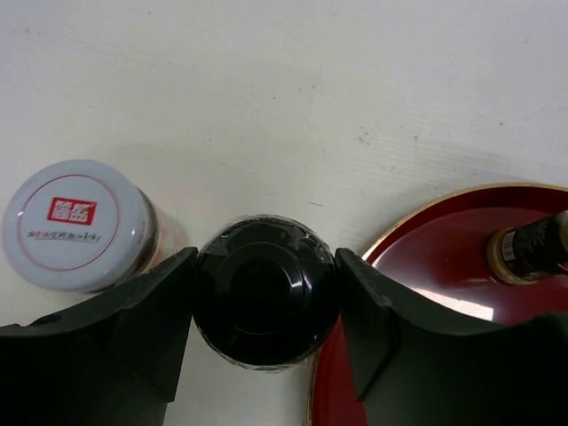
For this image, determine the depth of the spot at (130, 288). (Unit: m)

That's 0.097 metres.

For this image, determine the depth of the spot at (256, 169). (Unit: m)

That's 0.264 metres.

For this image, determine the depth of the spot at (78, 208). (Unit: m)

That's 0.155 metres.

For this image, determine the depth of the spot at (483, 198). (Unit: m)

That's 0.245 metres.

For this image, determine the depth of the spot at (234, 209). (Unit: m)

That's 0.255 metres.

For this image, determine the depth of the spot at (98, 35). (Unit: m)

That's 0.292 metres.

